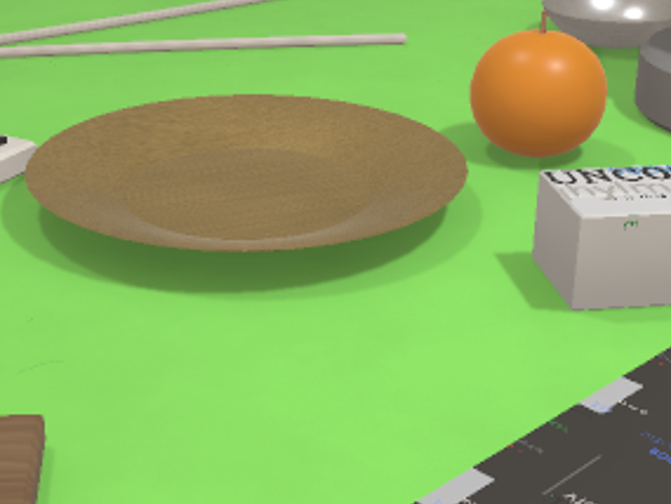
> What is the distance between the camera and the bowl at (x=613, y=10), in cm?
82.2 cm
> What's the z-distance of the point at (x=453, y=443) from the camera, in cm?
37.5 cm
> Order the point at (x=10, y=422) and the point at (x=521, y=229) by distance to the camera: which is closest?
the point at (x=10, y=422)
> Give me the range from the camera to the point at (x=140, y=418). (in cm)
38.2 cm
